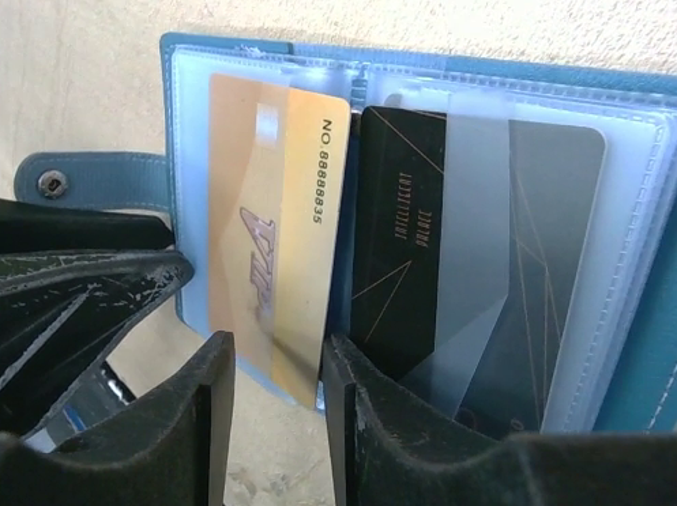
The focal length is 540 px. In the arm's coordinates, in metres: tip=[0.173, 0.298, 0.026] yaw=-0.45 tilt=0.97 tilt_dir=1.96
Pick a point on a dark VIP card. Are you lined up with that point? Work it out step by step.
Dark VIP card: at (402, 147)
Going straight down, the gripper lands at: (289, 337)
Gap right in the picture: about 0.035 m
Gap up in the picture: about 0.054 m
Picture right, in the arm's axes = (cos(yaw), sin(yaw)) = (cos(-0.45), sin(-0.45)) = (0.900, -0.435)
Picture up, in the arm's axes = (-sin(yaw), cos(yaw)) = (0.435, 0.900)
Move = gap right * picture right + gap up * picture up = 0.035 * (0.900, -0.435) + 0.054 * (0.435, 0.900) = (0.055, 0.033) m
Target = tip + move = (0.173, 0.298) + (0.055, 0.033) = (0.228, 0.331) m
Length of the move = sqrt(0.055^2 + 0.033^2) = 0.064 m
Lined up (within 0.02 m)? 0.064 >= 0.02, so no
